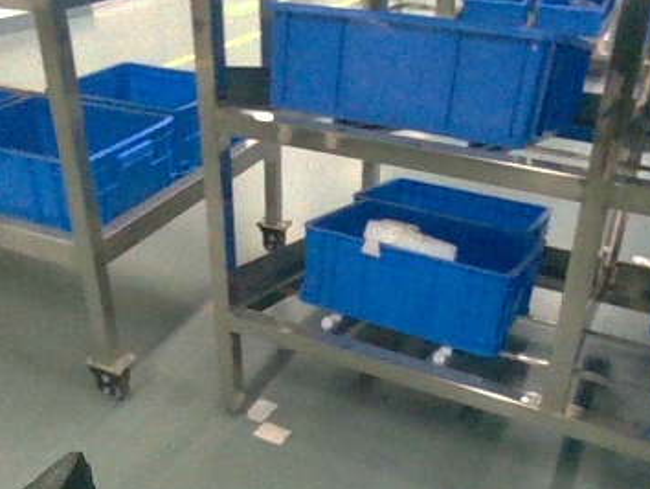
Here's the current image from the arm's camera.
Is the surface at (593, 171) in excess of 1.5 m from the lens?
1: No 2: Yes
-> 1
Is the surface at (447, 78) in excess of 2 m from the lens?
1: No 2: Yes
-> 1
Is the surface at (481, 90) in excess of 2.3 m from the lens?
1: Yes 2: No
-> 2
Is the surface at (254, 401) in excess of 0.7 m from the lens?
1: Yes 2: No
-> 1
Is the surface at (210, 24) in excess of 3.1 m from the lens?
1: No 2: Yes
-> 1
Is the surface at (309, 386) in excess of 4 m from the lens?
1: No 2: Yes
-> 1
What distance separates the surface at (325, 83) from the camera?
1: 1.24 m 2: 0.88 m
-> 1
